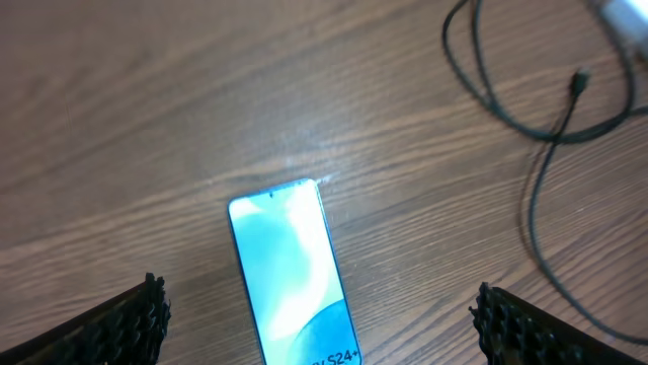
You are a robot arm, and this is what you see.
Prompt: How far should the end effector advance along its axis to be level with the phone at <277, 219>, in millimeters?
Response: 155 mm or so.

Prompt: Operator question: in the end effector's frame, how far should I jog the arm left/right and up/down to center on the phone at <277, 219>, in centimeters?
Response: Shift 3.7 cm left and 7.1 cm down.

